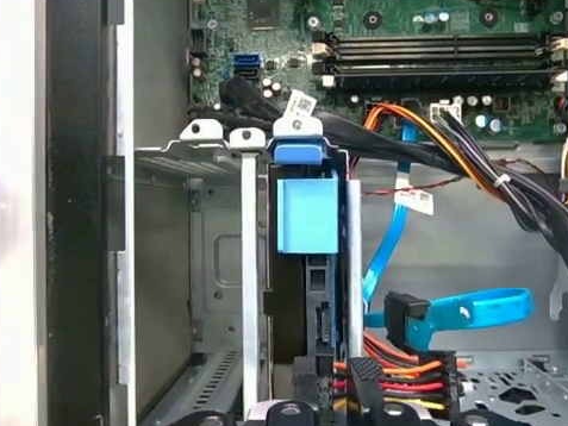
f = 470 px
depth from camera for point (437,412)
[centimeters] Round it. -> 17 centimeters
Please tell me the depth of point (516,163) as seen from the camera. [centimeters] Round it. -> 30 centimeters
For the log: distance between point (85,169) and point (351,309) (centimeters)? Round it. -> 10 centimeters
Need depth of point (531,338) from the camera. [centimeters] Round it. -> 31 centimeters
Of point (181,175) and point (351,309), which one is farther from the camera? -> point (181,175)
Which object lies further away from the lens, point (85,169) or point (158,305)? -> point (158,305)
